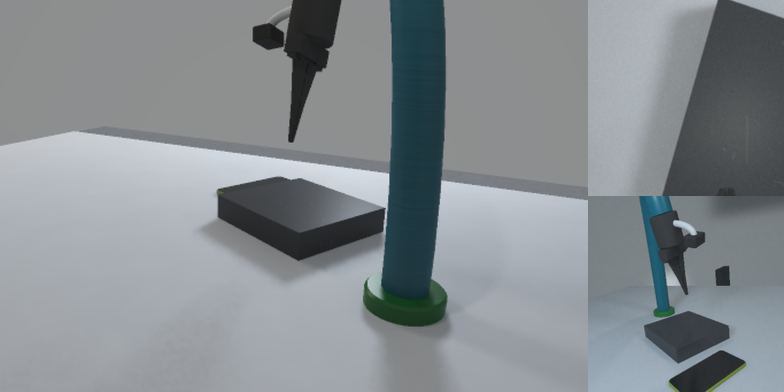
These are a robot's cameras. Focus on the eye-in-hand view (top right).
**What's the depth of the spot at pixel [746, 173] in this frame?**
9.5 inches.

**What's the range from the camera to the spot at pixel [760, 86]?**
8.8 inches.

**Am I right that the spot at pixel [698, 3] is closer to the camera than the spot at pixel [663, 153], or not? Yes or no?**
Yes.

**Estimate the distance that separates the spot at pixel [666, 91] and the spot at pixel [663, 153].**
2.6 inches.

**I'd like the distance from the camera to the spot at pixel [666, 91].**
12.1 inches.

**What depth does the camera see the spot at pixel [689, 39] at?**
11.3 inches.

